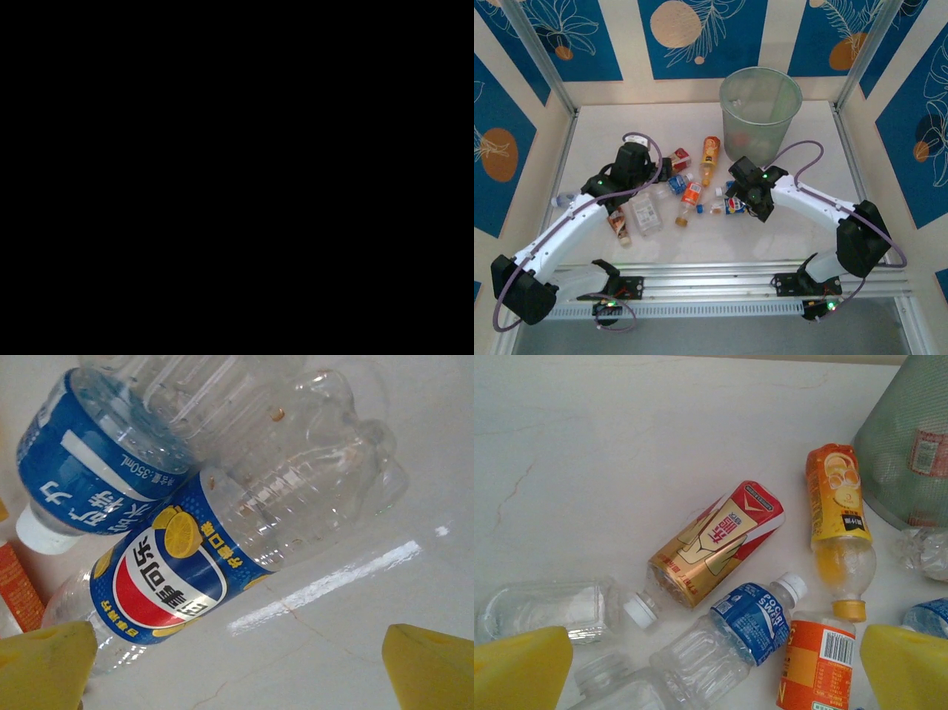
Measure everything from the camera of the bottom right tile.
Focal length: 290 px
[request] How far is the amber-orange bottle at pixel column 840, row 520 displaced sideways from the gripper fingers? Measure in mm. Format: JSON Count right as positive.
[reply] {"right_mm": 132}
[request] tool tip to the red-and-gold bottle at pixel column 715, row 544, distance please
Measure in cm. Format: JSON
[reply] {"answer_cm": 18.0}
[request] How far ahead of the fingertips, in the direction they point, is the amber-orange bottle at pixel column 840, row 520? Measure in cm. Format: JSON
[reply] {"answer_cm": 21.0}
